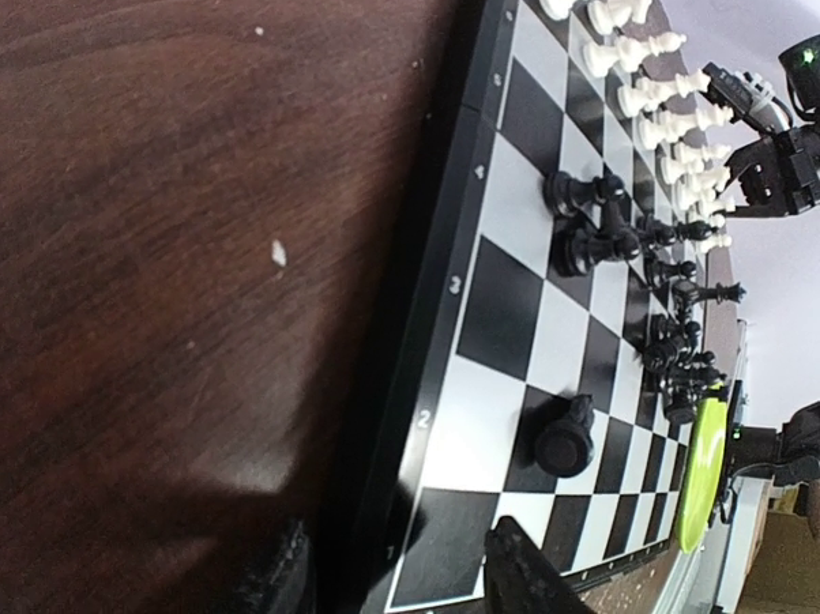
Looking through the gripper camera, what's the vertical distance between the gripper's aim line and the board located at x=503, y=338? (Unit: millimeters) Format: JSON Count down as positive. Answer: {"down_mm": -29}
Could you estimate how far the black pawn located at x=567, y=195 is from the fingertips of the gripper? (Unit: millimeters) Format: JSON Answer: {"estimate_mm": 110}
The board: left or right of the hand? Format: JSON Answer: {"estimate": "right"}
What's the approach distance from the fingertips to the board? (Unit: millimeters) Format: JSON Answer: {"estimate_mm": 40}
